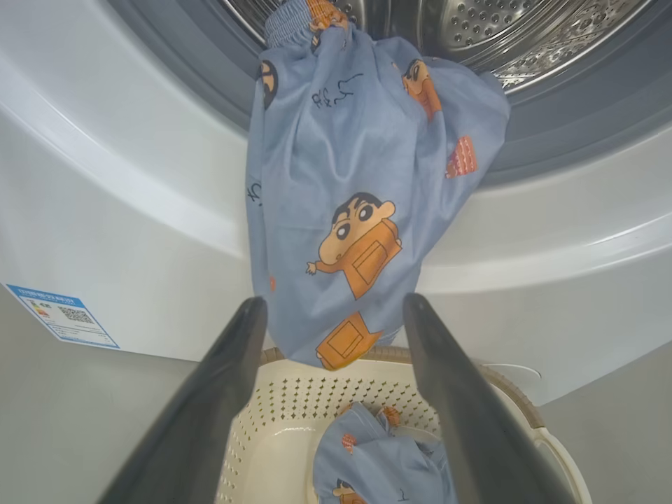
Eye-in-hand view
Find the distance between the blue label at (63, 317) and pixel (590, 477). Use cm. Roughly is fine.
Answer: 59
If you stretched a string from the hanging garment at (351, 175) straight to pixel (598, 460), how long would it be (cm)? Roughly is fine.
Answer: 48
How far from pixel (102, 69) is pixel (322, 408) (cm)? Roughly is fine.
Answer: 34
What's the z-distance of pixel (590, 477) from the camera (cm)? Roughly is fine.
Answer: 39
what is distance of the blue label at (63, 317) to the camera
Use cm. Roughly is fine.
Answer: 33
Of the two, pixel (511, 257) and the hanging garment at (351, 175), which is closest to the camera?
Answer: hanging garment at (351, 175)
